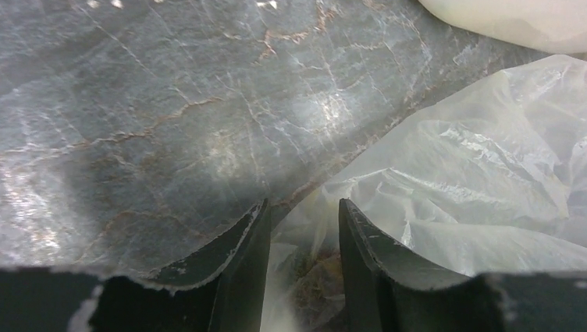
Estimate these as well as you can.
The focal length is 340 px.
Q: distance camera the point at (293, 293)
Answer in centimetres. Leave out the unit.
A: 16.0
Q: please estimate depth for the point at (84, 35)
Answer in centimetres. Leave out the unit.
A: 11.5
Q: I wonder if the point at (220, 60) is further away from the camera than the point at (554, 210). (yes/no)
A: no
Q: Depth reading at the point at (194, 206) in centimetres? Leave out the unit.
A: 13.8
Q: Say the depth of the point at (261, 104). Answer in centimetres. Leave out the unit.
A: 14.8
Q: How far does the camera sit from the point at (516, 3) in centimetres? Leave out the unit.
A: 14.9
